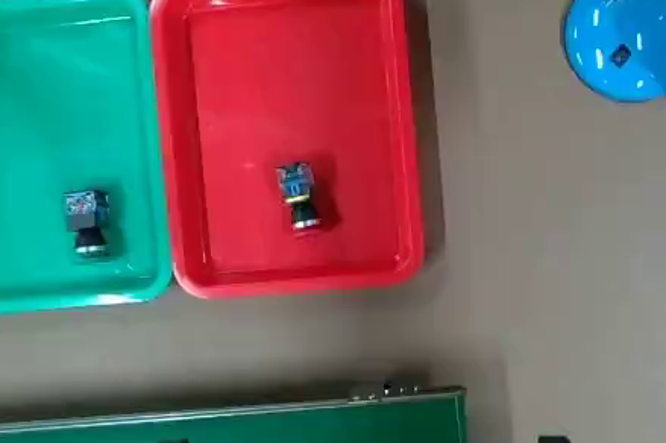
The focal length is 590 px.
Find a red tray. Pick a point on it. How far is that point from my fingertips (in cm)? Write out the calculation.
Where the fingertips would meet: pixel (370, 440), depth ≈ 15.6 cm
Red tray: pixel (281, 64), depth ≈ 62.5 cm
Ahead = object depth - fingertip depth = 62.5 - 15.6 = 46.9 cm
Right of the fingertips ≈ -12.0 cm
Down from the fingertips ≈ -23.6 cm
Total distance = √(ahead² + right² + down²) = √(46.9² + (-12.0)² + (-23.6)²) = 53.9 cm
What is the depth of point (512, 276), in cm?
62.2
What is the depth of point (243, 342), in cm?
64.0
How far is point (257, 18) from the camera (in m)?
0.625
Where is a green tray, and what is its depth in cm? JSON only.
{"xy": [34, 87], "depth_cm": 64.2}
